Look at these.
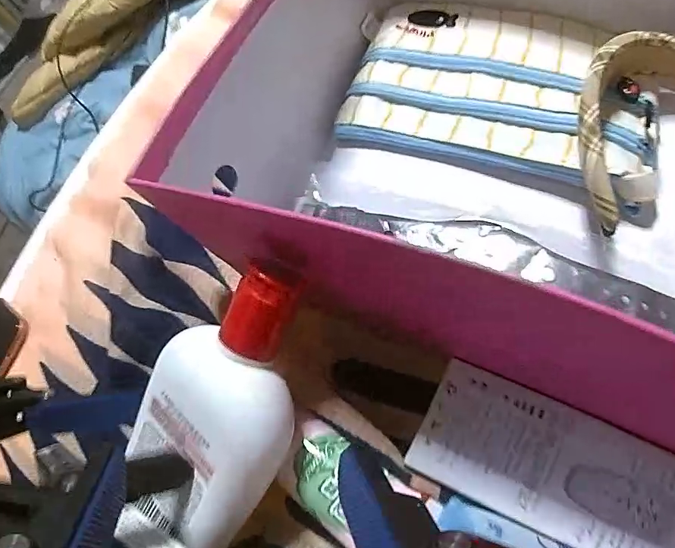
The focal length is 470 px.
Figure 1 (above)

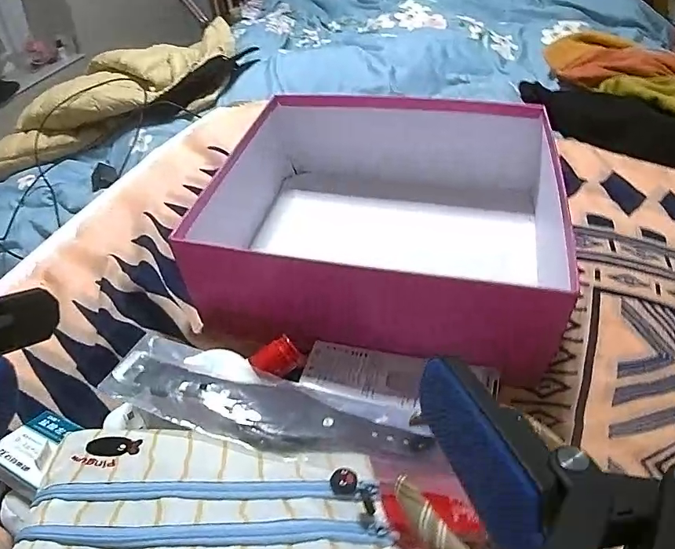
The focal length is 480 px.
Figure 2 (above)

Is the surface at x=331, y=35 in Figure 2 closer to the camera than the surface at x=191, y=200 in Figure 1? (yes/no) no
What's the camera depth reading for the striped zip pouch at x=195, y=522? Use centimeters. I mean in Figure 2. 19.9cm
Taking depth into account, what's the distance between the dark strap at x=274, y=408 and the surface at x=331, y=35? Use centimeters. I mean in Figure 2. 141.4cm
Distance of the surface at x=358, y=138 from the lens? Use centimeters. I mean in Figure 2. 51.2cm
